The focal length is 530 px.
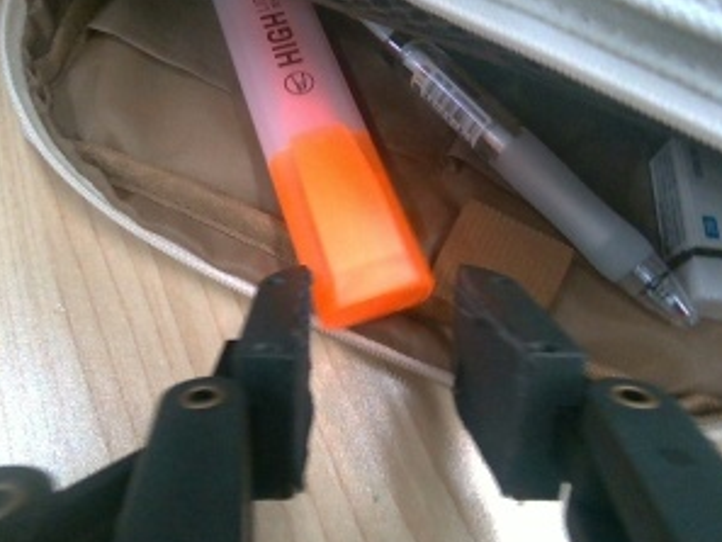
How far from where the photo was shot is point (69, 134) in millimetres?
130

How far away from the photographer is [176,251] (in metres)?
0.119

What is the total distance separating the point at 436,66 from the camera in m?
0.130

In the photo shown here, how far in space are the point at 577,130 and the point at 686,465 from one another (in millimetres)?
99

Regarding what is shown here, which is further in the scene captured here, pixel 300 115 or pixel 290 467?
pixel 300 115

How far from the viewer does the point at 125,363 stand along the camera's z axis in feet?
0.390

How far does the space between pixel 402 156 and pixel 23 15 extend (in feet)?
0.343

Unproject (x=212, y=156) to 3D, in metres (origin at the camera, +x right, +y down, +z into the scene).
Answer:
(-0.037, -0.029, 0.132)

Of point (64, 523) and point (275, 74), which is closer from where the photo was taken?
point (64, 523)

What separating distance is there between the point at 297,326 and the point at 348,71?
0.298 ft

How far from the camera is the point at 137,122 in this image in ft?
0.440

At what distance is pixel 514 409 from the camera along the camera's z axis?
0.071 metres

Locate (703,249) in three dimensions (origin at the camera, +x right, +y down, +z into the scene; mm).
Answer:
(72, -5, 113)

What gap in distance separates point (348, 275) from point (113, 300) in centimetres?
6.6

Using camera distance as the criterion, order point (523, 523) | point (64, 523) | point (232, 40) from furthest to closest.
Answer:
point (232, 40) > point (523, 523) > point (64, 523)

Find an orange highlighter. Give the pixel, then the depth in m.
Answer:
(334, 171), 0.107 m

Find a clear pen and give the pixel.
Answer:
(538,171)

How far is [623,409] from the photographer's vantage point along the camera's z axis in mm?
64

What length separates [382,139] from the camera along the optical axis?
0.135 m

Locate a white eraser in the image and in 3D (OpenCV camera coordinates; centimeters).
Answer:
(715, 232), at (7.5, -0.8, 11.5)
